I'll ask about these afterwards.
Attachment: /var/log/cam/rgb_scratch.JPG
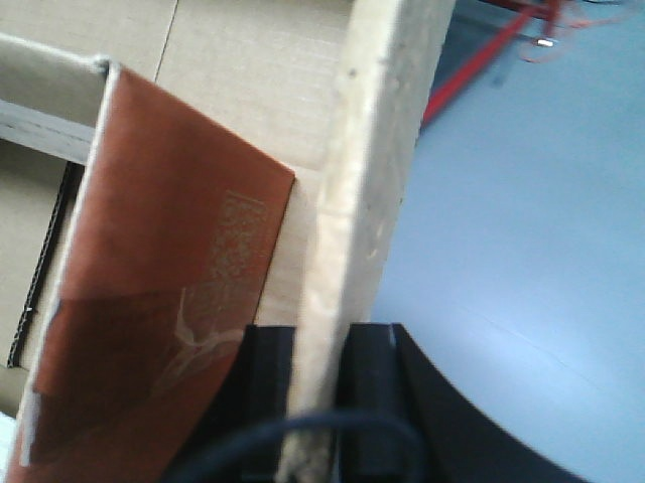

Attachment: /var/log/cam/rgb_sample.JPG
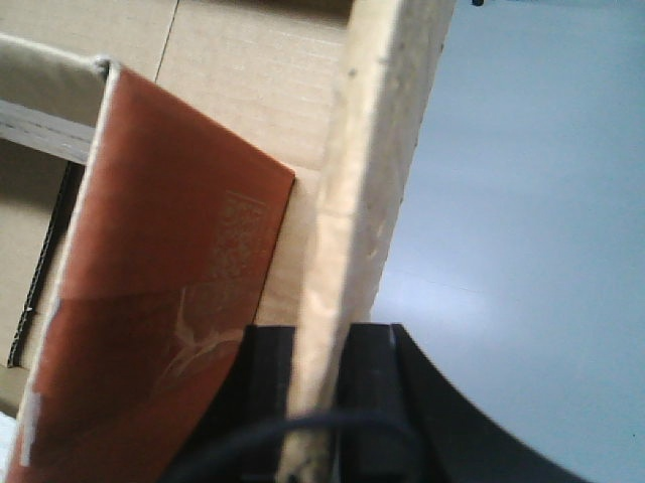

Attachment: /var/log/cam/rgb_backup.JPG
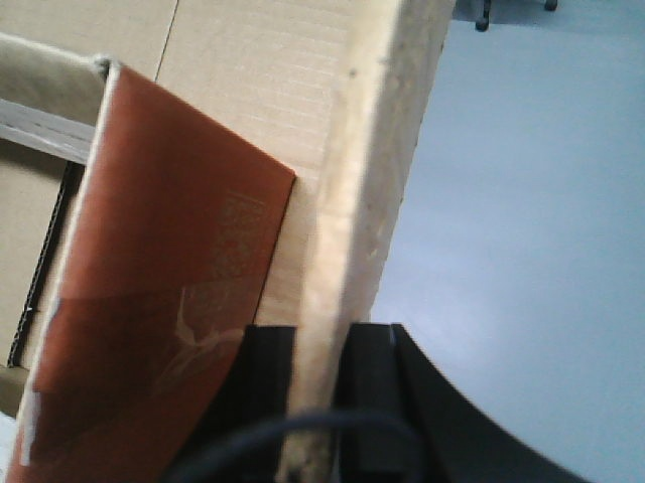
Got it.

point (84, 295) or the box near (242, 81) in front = point (84, 295)
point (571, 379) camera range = 100.5 cm
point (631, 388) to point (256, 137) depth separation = 72.9 cm
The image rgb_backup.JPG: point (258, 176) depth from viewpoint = 22.5 cm
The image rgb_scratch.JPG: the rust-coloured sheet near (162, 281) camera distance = 15.6 cm
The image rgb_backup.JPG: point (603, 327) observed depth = 101.9 cm
